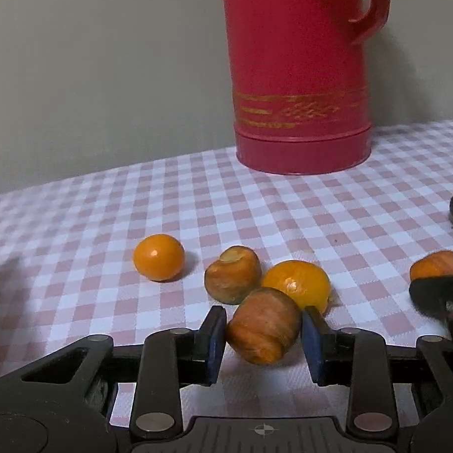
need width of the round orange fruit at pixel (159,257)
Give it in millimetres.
35

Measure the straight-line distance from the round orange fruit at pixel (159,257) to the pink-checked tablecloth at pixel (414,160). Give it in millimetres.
290

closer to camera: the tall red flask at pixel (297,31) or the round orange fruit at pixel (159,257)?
round orange fruit

